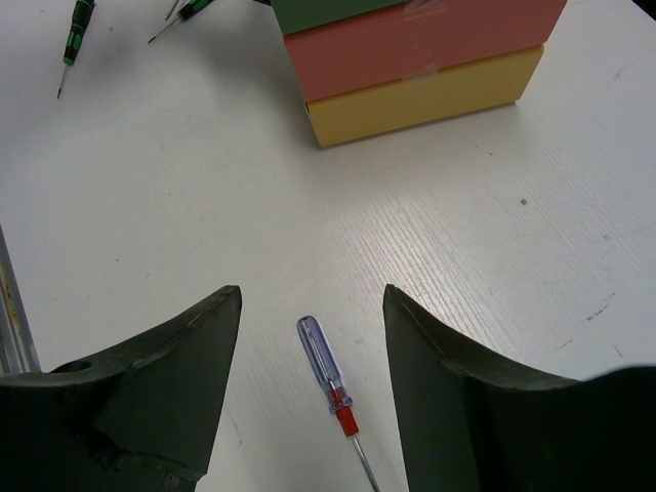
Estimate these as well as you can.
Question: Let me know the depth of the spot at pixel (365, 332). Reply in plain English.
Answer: Relative to the camera, the spot at pixel (365, 332) sits at a depth of 0.354 meters.

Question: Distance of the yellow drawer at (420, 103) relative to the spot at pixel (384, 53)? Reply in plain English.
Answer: The segment joining the spot at pixel (384, 53) and the yellow drawer at (420, 103) has a length of 0.077 meters.

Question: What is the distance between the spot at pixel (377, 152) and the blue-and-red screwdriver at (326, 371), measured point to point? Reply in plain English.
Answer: The segment joining the spot at pixel (377, 152) and the blue-and-red screwdriver at (326, 371) has a length of 0.215 meters.

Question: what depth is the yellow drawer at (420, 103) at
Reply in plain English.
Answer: Relative to the camera, the yellow drawer at (420, 103) sits at a depth of 0.361 meters.

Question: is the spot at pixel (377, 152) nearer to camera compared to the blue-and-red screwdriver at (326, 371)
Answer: No.

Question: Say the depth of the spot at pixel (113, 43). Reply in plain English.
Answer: The camera is separated from the spot at pixel (113, 43) by 0.496 meters.

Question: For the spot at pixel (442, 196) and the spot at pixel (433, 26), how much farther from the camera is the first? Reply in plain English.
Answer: The front-to-back separation from the spot at pixel (433, 26) back to the spot at pixel (442, 196) is 0.098 meters.

